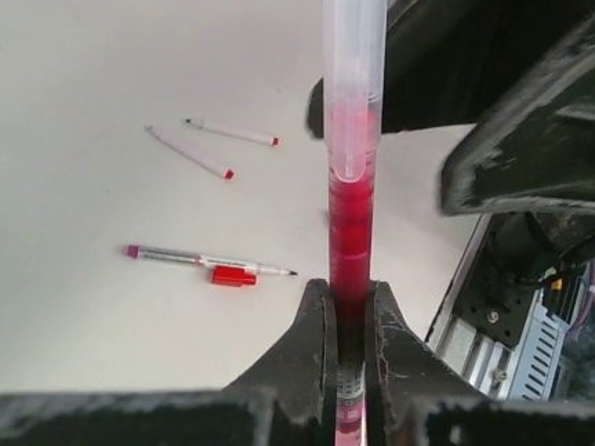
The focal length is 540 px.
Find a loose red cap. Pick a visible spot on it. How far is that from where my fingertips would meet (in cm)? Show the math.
Where the fingertips would meet: at (349, 294), depth ≈ 14.9 cm
Loose red cap: at (233, 276), depth ≈ 43.0 cm
Ahead = object depth - fingertip depth = 43.0 - 14.9 = 28.1 cm
Right of the fingertips ≈ -9.7 cm
Down from the fingertips ≈ 2.1 cm
Total distance = √(ahead² + right² + down²) = √(28.1² + (-9.7)² + 2.1²) = 29.8 cm
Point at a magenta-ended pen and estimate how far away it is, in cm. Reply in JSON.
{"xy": [209, 260], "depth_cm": 43.4}
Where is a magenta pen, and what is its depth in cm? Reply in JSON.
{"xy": [351, 213], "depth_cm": 11.3}
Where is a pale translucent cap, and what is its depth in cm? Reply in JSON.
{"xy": [356, 20], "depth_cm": 8.9}
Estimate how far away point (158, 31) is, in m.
0.537
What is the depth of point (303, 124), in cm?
55.0
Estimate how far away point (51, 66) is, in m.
0.470
